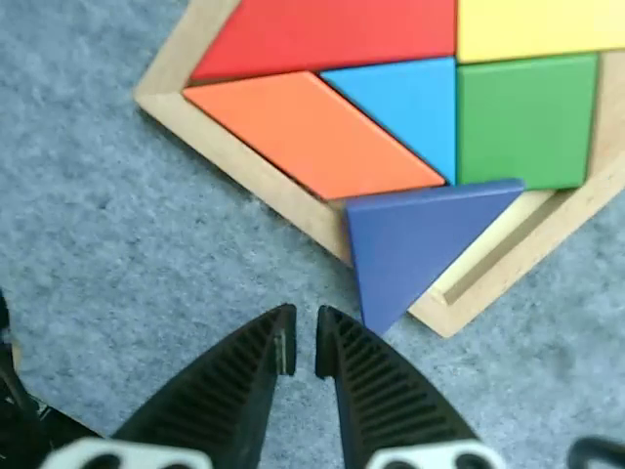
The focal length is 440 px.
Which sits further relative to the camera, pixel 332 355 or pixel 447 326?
pixel 447 326

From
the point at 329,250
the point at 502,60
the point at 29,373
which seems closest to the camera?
the point at 502,60

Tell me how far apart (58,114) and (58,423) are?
119 millimetres

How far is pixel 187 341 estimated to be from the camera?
0.16 m

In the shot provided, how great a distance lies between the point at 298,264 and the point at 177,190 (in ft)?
0.15

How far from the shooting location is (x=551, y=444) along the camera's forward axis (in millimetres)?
171

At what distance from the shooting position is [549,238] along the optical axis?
131 mm

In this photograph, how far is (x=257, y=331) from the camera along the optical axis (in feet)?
0.36

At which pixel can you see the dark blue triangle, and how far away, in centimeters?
[410, 239], 12.7 centimeters

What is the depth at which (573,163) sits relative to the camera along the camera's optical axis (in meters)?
0.12

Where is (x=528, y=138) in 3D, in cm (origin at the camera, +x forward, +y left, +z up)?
(11.8, -5.5, 2.6)

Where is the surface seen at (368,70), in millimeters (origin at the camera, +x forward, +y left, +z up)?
(113, -12, 42)

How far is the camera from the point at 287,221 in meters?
0.14

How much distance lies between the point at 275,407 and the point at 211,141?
0.337 ft

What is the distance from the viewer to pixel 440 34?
0.11 m

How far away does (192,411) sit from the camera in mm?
85

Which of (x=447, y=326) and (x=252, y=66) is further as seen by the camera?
(x=447, y=326)

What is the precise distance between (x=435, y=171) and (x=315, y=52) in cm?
4.5
